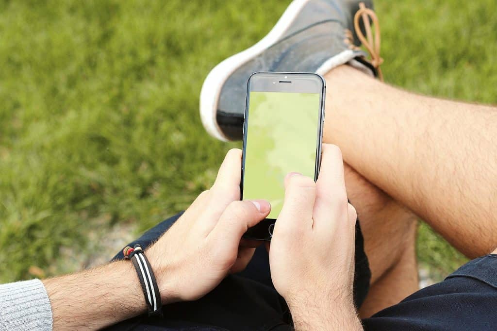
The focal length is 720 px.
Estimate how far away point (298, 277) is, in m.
0.498
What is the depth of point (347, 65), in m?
0.790
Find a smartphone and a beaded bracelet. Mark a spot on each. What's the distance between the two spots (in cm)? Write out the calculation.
Smartphone: pixel (280, 138), depth ≈ 58.2 cm
Beaded bracelet: pixel (145, 278), depth ≈ 55.4 cm
Offset across the image ≈ 15.2 cm
Depth offset = 58.2 - 55.4 = 2.8 cm
Distance = sqrt(offset across the image^2 + depth offset^2) = sqrt(15.2^2 + 2.8^2) = 15.5 cm
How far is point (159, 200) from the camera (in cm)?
87.1
